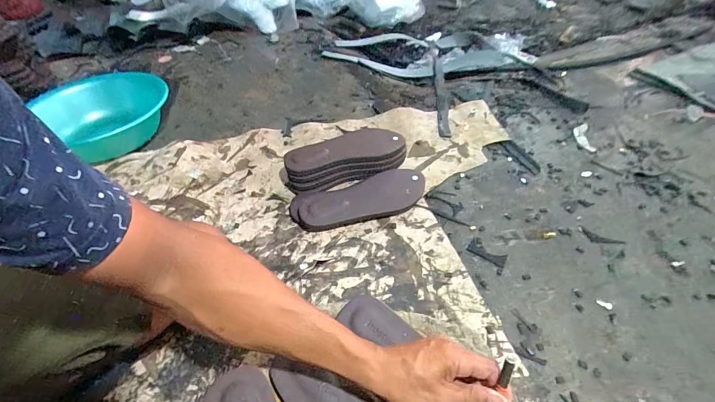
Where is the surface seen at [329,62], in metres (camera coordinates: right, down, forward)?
(-0.089, -0.430, 1.063)

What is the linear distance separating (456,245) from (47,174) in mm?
554

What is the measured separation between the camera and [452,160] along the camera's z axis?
76.4cm

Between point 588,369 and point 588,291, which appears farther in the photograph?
point 588,291

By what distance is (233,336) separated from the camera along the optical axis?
1.049ft

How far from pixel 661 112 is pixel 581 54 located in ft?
0.98

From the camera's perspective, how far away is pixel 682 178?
0.71m

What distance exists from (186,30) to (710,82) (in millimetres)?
1647

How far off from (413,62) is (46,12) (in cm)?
146.9

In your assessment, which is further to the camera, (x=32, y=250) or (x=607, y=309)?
(x=607, y=309)

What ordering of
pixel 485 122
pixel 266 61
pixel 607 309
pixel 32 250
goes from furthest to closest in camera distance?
pixel 266 61, pixel 485 122, pixel 607 309, pixel 32 250

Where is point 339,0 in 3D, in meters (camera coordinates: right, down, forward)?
(-0.077, -0.856, 1.457)

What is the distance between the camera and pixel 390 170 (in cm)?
70.1

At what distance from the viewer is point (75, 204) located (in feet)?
0.76

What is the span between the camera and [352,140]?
731 mm

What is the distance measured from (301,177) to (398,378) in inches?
17.28

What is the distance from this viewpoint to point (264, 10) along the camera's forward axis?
126.9cm

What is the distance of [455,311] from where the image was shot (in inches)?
20.82

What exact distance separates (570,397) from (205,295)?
1.582ft

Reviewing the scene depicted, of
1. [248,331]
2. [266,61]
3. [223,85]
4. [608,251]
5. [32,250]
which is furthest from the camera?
[266,61]

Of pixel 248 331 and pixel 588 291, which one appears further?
pixel 588 291

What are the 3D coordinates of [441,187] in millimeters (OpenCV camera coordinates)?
(173, -28, 707)

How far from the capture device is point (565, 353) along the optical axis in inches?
19.36
